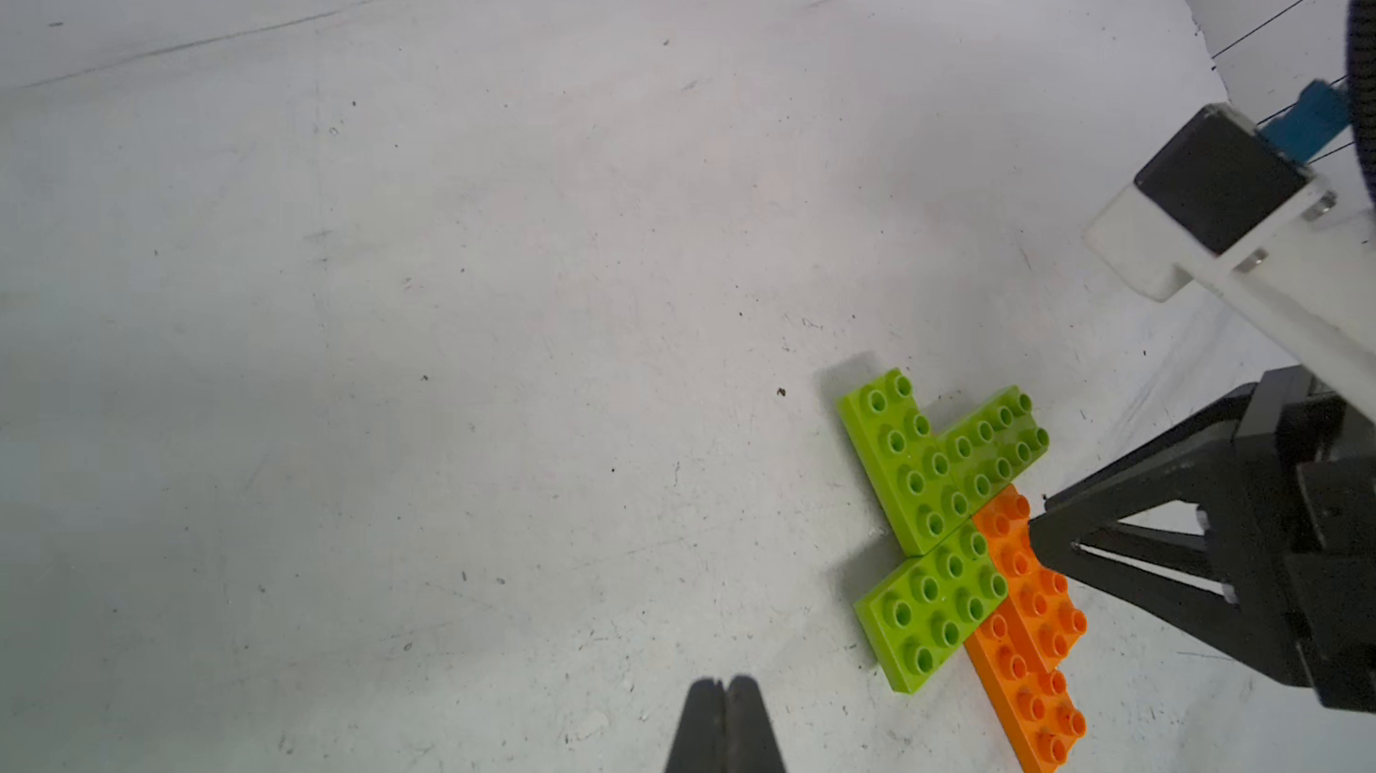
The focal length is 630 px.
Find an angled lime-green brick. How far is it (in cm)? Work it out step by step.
Position in the image: (942, 592)
Opposite edges: (900, 567), (963, 641)
Size in the image = sqrt((963 - 900)^2 + (641 - 567)^2) = 97 px
True size: about 3.6 cm
Distance = focal length * true size / size in the image = 630 * 3.6 / 97 = 23.4 cm
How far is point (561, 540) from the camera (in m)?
0.197
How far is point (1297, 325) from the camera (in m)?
0.164
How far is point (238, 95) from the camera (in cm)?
19.2
